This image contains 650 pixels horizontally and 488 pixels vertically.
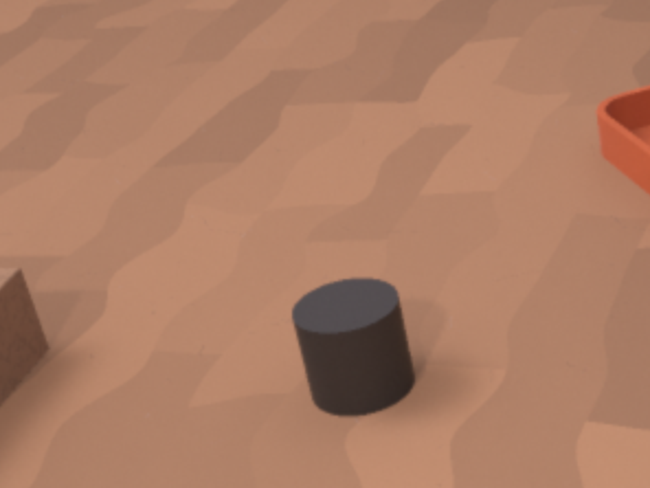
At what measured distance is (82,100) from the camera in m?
1.037

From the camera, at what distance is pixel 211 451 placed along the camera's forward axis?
610mm

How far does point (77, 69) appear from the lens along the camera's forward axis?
110.0 centimetres

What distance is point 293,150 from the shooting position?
2.912 feet

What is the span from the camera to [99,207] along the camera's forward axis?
2.831 feet

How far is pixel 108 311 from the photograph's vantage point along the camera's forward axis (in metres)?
0.743

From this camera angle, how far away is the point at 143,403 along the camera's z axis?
0.656 metres
